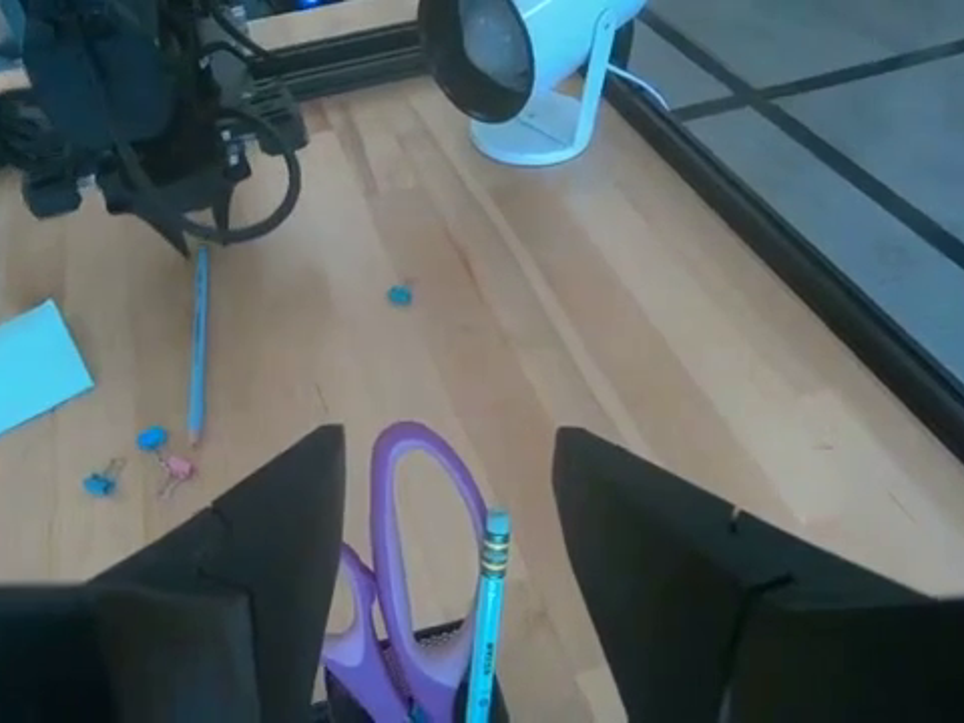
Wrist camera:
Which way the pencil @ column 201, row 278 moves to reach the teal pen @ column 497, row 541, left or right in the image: right.
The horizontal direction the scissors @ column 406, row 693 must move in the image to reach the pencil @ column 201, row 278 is left.
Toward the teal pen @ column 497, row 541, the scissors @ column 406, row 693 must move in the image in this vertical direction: up.
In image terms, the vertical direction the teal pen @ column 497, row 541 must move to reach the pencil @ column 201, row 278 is up.
